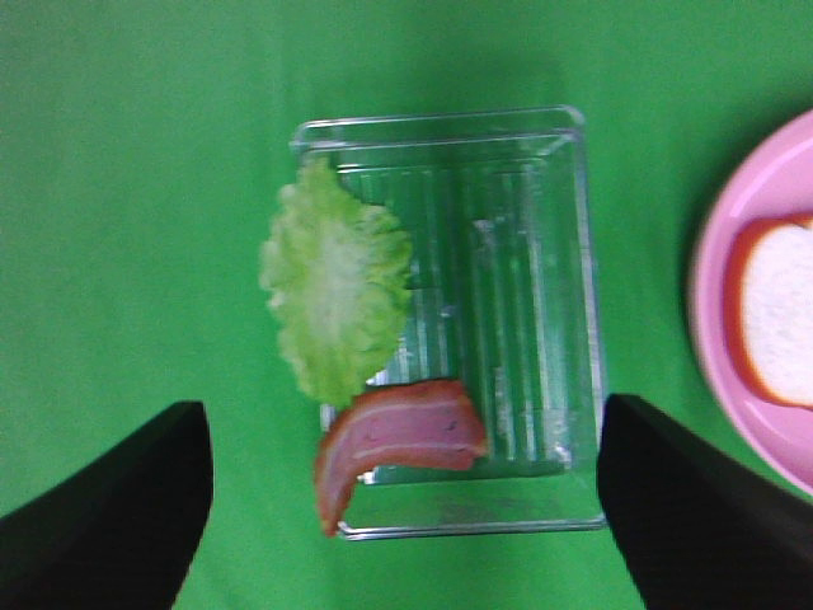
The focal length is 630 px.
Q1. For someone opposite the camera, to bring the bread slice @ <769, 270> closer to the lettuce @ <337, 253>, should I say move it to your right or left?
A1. right

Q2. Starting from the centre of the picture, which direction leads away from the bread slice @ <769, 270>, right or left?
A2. left

